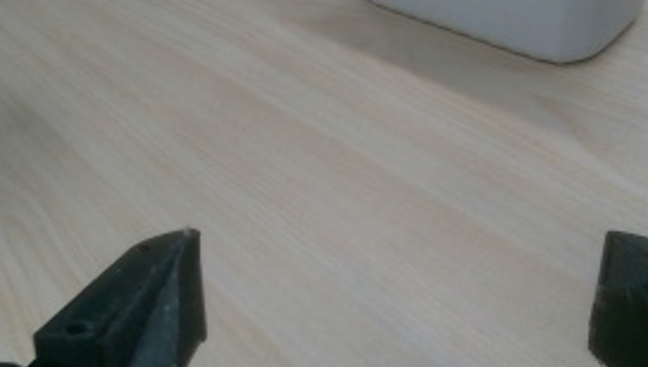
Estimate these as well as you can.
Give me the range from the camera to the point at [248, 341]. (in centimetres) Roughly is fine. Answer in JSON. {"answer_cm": 18}
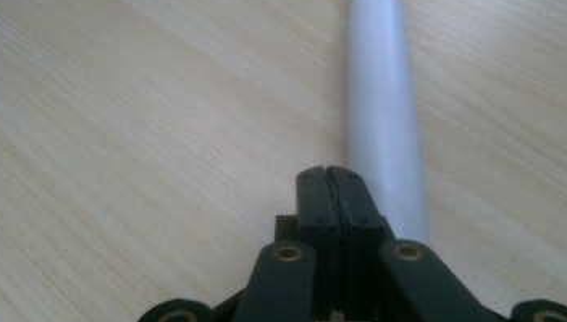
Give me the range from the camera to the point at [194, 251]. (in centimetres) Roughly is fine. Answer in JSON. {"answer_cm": 13}
